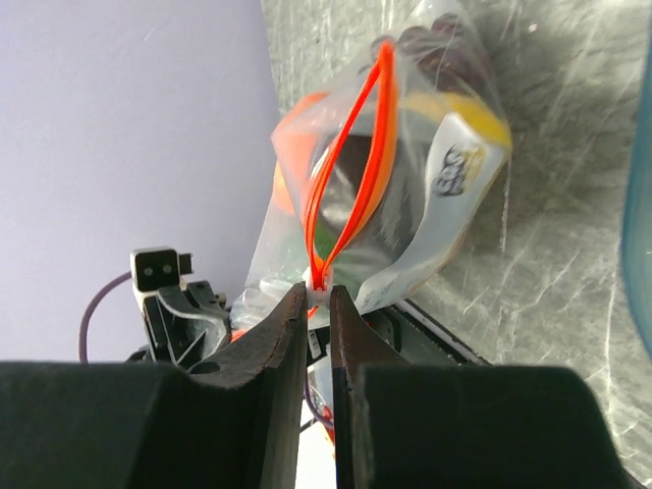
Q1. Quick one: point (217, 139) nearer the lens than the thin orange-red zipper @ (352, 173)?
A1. No.

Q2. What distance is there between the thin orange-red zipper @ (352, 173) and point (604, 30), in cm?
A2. 14.5

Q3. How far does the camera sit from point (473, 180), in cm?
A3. 16.4

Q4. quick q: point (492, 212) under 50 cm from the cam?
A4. Yes.

